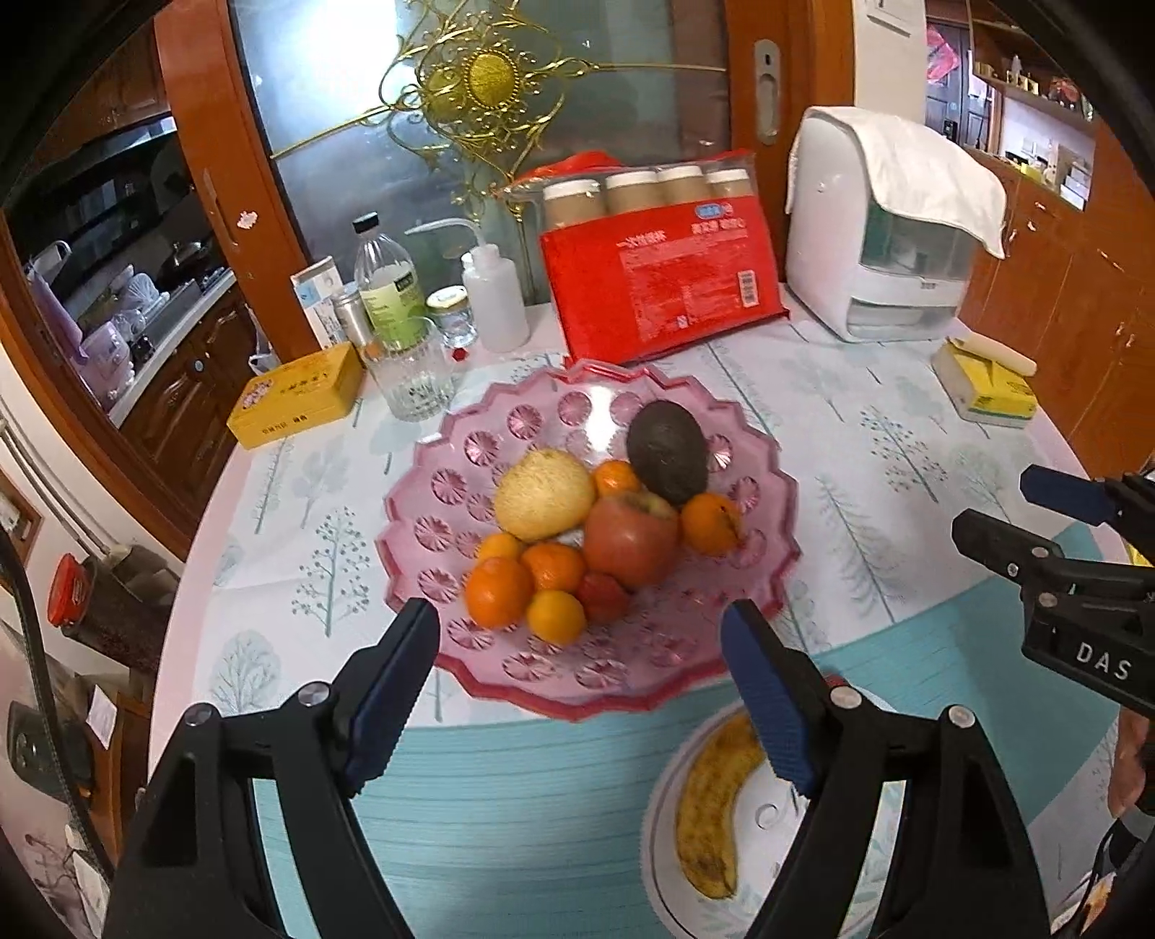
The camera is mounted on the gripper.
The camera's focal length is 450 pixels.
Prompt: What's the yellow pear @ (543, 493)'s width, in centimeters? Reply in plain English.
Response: The yellow pear @ (543, 493) is approximately 7.1 cm in width.

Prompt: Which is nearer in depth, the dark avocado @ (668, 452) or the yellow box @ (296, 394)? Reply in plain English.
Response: From the camera's viewpoint, the closer of the dark avocado @ (668, 452) and the yellow box @ (296, 394) is the dark avocado.

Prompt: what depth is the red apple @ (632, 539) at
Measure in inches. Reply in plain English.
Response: From the lens, the red apple @ (632, 539) is about 10.7 in away.

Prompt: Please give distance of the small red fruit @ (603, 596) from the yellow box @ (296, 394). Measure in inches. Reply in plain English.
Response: Measured point to point, the small red fruit @ (603, 596) and the yellow box @ (296, 394) are 16.8 in apart.

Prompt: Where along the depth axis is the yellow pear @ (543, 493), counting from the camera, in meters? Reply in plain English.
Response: The yellow pear @ (543, 493) has a depth from the camera of 0.290 m.

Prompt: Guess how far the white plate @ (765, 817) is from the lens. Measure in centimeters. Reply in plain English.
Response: Along the camera's viewing axis, the white plate @ (765, 817) is 19.9 cm out.

